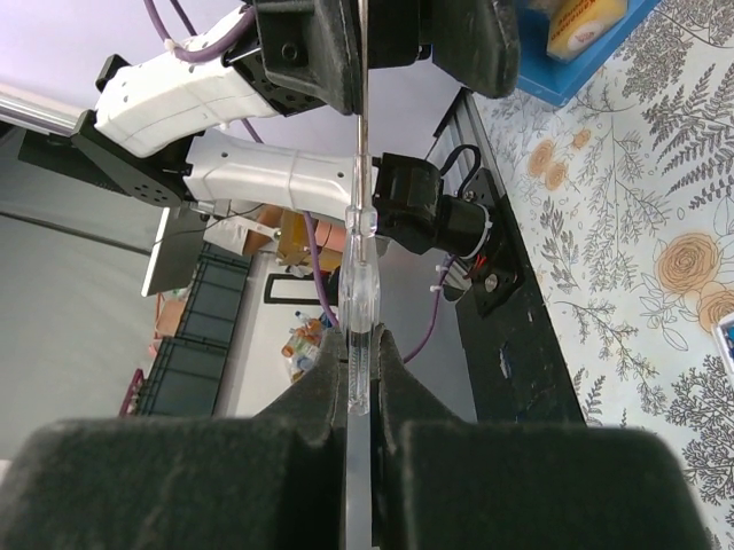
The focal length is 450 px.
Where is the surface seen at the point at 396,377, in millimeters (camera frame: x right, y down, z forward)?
(6, 21, 99)

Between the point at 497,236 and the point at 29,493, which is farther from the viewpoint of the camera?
the point at 497,236

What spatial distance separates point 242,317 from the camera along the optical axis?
2571mm

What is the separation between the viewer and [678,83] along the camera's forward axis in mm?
322

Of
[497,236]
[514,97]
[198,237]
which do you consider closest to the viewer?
[497,236]

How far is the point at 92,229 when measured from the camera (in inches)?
96.83

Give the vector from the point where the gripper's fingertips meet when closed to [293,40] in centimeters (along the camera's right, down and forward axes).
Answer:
(-2.6, -10.7, 1.5)

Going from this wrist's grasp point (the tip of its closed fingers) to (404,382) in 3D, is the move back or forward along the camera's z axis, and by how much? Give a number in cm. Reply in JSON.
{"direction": "back", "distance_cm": 5.2}

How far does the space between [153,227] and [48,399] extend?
40.86 inches

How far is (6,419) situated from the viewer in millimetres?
1897

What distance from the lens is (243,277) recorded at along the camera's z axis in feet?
8.786

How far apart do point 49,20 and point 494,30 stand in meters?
0.746

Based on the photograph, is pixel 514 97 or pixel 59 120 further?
pixel 59 120

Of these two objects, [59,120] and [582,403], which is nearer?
[582,403]

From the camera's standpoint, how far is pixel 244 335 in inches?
99.30

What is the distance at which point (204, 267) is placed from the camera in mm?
2618

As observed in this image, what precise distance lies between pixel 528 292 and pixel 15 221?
2.805 meters

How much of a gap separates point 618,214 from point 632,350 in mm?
107

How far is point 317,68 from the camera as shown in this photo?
15.6cm

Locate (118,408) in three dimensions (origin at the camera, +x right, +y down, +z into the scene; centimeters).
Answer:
(-113.5, 58.7, 203.9)

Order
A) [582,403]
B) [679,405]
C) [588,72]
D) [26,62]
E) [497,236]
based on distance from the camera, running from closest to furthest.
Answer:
1. [679,405]
2. [582,403]
3. [588,72]
4. [497,236]
5. [26,62]

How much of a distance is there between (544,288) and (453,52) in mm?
300

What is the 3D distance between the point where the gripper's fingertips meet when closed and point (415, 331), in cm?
49.5

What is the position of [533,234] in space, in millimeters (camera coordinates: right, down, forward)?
(162, -44, 437)

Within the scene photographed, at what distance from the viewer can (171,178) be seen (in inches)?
17.75

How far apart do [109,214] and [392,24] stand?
2.797 meters

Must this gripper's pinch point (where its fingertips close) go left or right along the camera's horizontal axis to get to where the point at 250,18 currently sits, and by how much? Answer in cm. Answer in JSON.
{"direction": "left", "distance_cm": 7.5}
